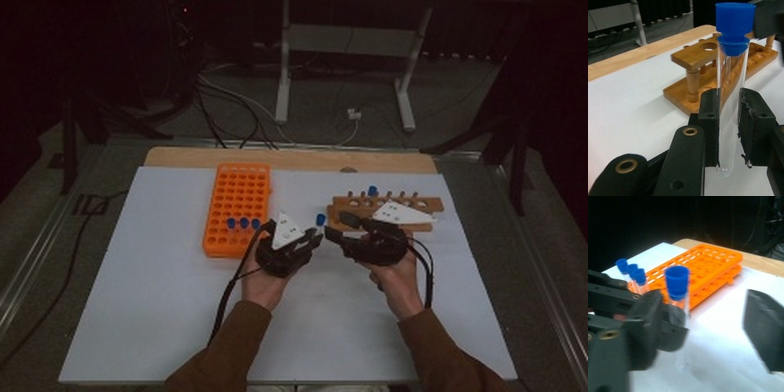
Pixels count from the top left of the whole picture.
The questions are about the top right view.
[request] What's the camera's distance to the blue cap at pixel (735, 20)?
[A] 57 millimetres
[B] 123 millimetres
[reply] A
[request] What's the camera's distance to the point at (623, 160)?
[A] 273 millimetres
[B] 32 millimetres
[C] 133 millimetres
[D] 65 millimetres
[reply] D
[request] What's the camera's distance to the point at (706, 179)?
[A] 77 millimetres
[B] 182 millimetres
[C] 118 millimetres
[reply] B
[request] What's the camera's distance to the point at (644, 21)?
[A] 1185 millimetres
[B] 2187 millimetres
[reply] B
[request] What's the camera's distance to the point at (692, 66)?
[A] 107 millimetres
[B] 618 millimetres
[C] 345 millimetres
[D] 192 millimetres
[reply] D
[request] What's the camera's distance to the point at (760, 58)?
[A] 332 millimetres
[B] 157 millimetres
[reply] A
